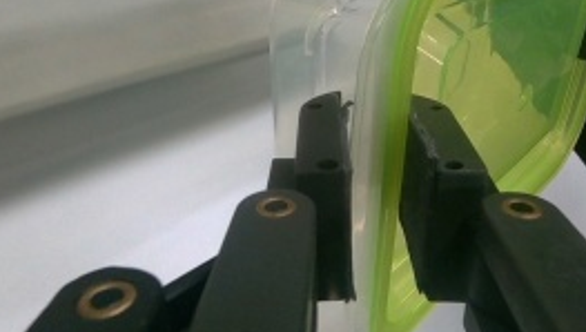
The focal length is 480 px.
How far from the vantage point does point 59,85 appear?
0.852ft

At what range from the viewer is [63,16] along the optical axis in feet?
0.907

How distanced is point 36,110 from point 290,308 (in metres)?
0.242

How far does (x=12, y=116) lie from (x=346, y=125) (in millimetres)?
213

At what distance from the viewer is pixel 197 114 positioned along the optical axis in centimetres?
30.5

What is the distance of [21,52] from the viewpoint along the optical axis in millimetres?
257

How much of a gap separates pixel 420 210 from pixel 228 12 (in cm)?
28.0

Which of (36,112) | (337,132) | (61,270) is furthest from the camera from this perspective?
(36,112)

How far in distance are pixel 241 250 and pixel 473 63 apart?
0.423 feet

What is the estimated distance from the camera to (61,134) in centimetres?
26.3

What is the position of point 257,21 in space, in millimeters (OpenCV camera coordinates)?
(-25, -103, 342)

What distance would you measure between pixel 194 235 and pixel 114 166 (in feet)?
0.186

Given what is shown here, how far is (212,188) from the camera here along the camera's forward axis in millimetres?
288

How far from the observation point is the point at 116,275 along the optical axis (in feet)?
0.217

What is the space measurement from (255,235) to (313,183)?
0.055ft

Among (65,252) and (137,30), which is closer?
(65,252)

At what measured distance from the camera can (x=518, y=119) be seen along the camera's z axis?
0.629 ft

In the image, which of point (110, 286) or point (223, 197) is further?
point (223, 197)

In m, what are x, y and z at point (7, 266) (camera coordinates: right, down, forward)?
(-0.126, 0.044, 0.227)

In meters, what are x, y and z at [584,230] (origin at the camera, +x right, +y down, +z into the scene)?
(0.271, 0.060, 0.427)

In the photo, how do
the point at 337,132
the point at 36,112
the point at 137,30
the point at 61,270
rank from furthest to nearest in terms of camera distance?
the point at 137,30 > the point at 36,112 > the point at 61,270 > the point at 337,132

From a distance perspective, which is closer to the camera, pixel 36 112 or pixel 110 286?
pixel 110 286

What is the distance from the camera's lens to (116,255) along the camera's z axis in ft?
0.817
